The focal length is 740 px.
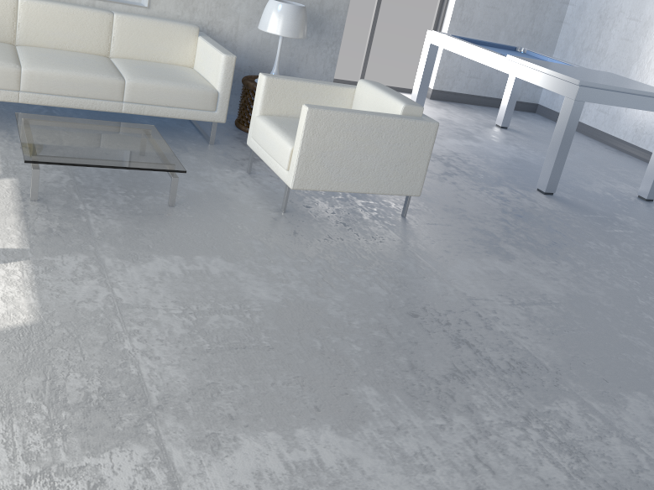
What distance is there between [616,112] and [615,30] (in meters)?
0.89

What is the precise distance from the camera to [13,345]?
7.77 ft

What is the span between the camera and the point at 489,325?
3.19 meters

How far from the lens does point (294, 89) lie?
432 centimetres

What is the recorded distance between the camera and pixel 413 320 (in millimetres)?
3095

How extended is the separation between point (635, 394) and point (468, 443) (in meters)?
0.91

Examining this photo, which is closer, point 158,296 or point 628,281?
point 158,296

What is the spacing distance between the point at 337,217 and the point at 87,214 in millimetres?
1313

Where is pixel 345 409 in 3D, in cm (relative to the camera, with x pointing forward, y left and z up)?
(240, -6, -53)

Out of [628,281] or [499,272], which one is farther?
[628,281]

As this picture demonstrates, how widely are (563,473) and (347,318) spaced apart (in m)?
1.02

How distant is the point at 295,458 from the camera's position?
2137mm

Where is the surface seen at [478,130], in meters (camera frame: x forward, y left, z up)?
(7.17, -1.47, 1.11)

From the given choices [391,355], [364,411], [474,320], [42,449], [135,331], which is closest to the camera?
[42,449]

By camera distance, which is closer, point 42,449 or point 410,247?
point 42,449

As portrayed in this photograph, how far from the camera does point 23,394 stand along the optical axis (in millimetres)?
2159

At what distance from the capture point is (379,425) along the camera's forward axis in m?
2.36

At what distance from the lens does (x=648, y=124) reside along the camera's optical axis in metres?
7.46

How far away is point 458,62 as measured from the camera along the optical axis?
8210 millimetres

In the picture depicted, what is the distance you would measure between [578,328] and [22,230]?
2454 mm

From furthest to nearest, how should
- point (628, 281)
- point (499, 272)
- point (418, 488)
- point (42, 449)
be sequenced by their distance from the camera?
point (628, 281) → point (499, 272) → point (418, 488) → point (42, 449)

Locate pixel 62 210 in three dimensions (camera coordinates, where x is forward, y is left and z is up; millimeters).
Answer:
(3397, 1193, 158)

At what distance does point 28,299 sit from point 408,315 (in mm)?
1469
